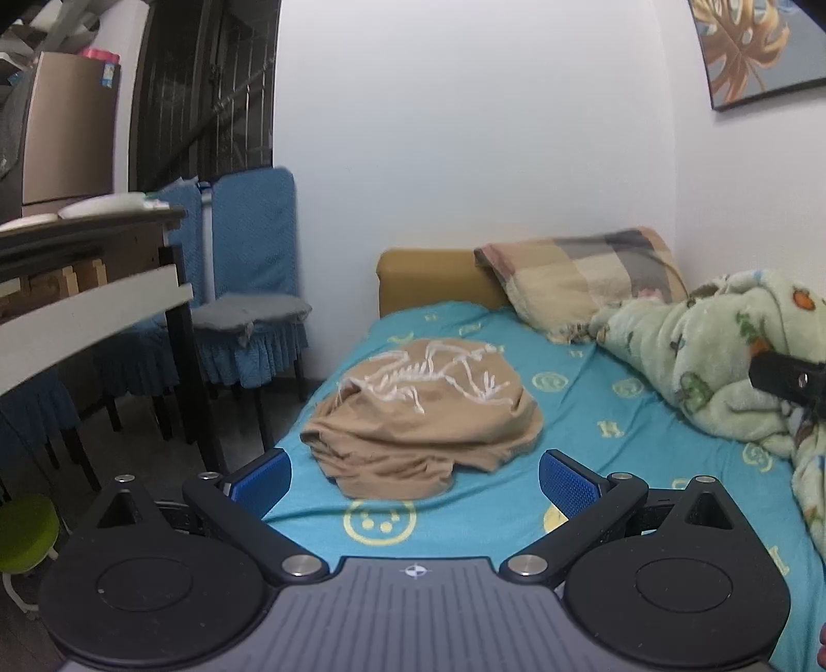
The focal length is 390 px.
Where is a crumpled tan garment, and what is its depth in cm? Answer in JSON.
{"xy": [424, 414], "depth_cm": 47.1}
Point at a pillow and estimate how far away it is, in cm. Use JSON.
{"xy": [578, 279], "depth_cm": 102.7}
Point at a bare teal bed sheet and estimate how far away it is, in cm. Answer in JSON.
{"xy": [584, 414], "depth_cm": 58.7}
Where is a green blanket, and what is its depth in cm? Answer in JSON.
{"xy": [723, 372], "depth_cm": 48.9}
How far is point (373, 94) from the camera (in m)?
1.139
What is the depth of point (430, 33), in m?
1.024
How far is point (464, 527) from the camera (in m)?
0.373
